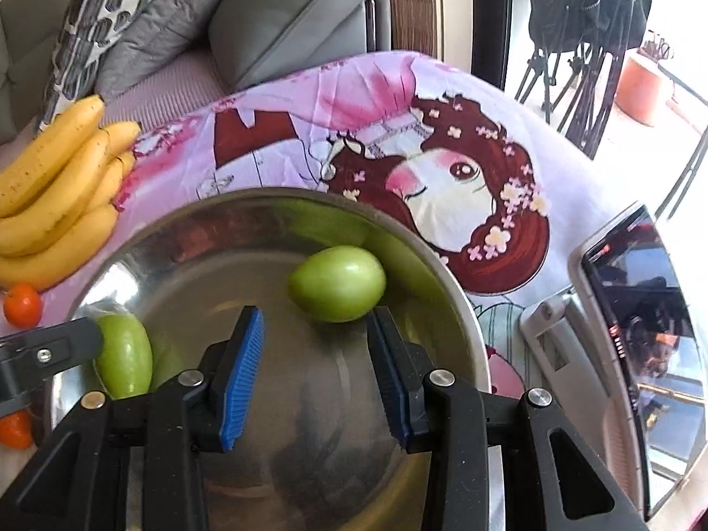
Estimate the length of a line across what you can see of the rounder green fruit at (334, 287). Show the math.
Actual size ≈ 4.4 cm
Edge pixels: (308, 315), (370, 252)
Size in pixels = √((370 - 308)² + (315 - 252)²) = 88 px
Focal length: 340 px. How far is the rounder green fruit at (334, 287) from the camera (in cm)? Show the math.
Depth = focal length · actual size / size in pixels = 340 · 4.4 / 88 = 17.0 cm
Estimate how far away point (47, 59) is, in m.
0.717
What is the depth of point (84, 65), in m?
0.421
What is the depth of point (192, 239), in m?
0.212
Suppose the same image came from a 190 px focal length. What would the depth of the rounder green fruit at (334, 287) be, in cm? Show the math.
Depth = focal length · actual size / size in pixels = 190 · 4.4 / 88 = 9.5 cm
